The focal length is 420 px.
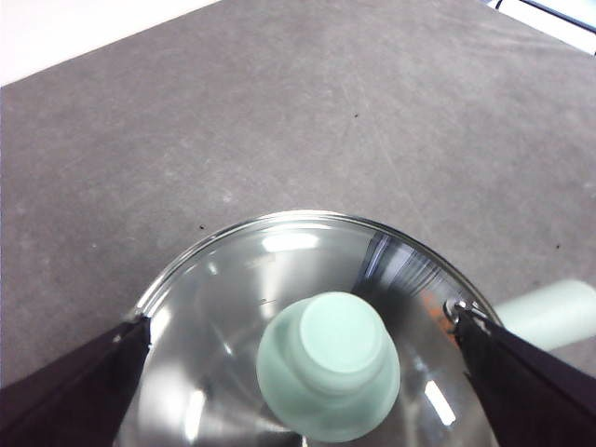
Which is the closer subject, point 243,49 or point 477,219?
point 477,219

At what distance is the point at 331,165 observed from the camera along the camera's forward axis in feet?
1.401

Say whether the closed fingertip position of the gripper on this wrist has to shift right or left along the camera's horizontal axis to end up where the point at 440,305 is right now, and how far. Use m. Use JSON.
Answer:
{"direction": "right", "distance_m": 0.058}

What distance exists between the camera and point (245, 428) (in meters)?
0.160

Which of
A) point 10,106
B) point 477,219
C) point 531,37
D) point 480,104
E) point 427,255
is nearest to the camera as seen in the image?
point 427,255

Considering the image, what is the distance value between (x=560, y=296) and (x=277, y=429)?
6.33 inches

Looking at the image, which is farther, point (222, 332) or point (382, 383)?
point (222, 332)

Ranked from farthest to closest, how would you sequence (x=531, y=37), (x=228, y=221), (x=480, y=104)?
(x=531, y=37) > (x=480, y=104) > (x=228, y=221)

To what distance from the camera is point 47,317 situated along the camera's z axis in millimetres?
309

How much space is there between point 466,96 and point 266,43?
25.8cm

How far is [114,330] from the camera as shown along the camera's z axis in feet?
0.359

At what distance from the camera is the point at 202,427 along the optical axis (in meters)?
0.156

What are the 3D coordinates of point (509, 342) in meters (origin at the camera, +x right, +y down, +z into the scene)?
(0.047, 0.027, 0.098)

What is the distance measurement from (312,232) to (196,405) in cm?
8.7

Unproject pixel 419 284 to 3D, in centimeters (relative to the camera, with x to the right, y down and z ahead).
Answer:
(5.1, 2.7, 19.1)

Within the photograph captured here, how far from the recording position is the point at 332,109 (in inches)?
18.82

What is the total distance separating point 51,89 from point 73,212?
0.178m

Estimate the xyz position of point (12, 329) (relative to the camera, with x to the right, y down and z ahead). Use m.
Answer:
(-0.208, 0.075, 0.301)

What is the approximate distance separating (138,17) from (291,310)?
0.516 meters

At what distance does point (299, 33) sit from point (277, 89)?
5.02 inches

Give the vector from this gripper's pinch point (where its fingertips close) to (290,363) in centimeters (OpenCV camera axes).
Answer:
(-0.6, 1.4, 0.8)

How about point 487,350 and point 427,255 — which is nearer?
point 487,350

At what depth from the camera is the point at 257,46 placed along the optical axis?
538 mm

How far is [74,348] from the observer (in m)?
0.297

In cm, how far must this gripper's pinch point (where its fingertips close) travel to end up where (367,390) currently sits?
2.9

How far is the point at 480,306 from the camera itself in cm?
18.3

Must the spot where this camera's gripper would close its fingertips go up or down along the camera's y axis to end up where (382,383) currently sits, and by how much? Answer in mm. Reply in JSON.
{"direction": "down", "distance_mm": 21}
